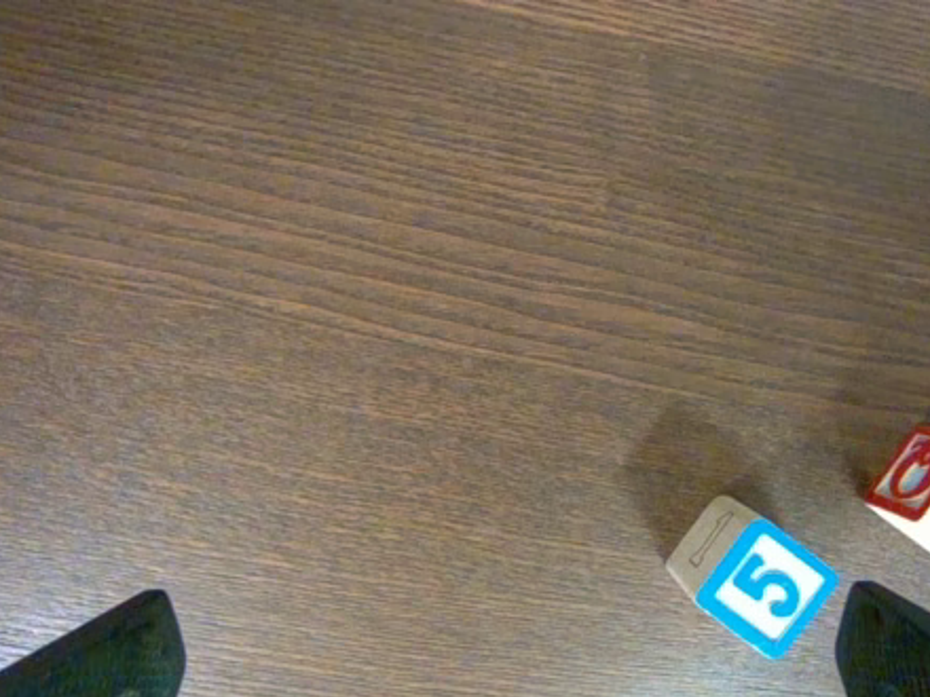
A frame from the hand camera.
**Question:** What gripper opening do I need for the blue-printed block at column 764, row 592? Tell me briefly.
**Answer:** 2.9 cm, roughly.

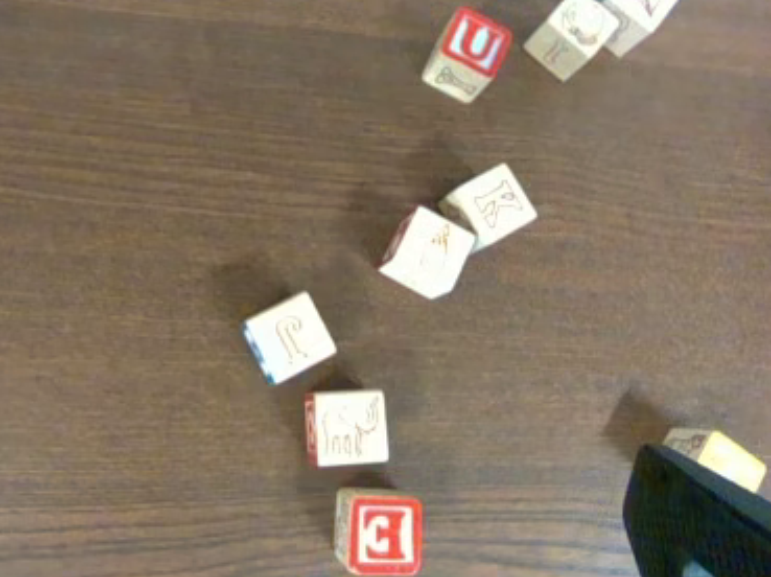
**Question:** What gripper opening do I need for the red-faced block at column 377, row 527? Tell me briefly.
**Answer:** 3.5 cm, roughly.

